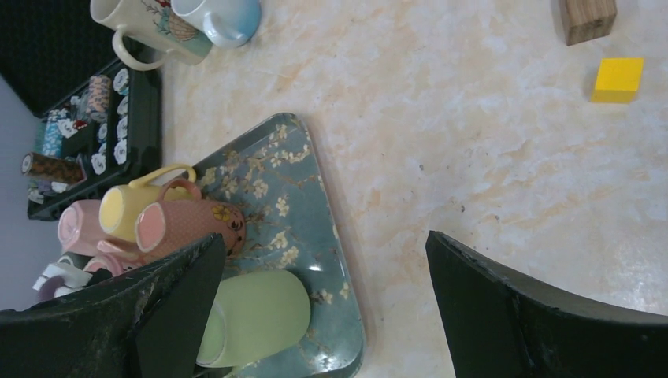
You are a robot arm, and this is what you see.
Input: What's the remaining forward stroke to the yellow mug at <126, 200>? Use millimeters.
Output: It's 167mm.
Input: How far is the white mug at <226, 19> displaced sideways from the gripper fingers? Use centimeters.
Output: That's 13.8cm to the left.
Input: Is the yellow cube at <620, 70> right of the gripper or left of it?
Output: The yellow cube at <620, 70>? right.
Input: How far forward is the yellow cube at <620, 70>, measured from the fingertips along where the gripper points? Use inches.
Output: 5.8in forward.
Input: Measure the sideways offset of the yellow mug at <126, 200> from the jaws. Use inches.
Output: I'd say 9.4in to the left.
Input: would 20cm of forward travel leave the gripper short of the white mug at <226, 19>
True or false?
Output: true
